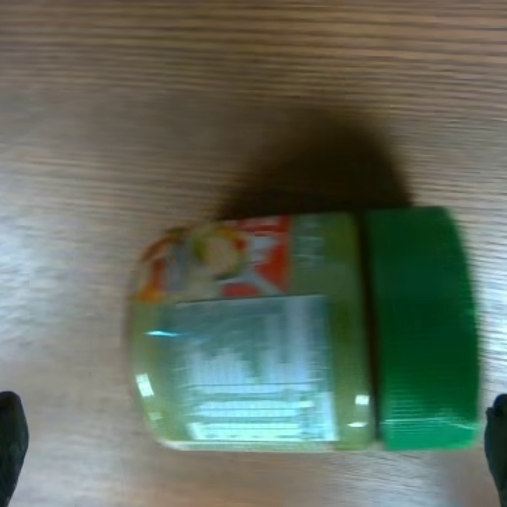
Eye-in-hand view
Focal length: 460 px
Reading the photo as a north-up map, which of the green lid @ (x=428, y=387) or the green-lidded jar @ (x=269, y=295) would you reach first when walking in from its northern edge? the green-lidded jar
If we keep only the pixel columns to the right of the green lid's center, is the green-lidded jar's center kept? no
If a strip of tape covers one side edge of the picture far enough to hide the green lid but not the green-lidded jar, which edge is it on: left or right? right
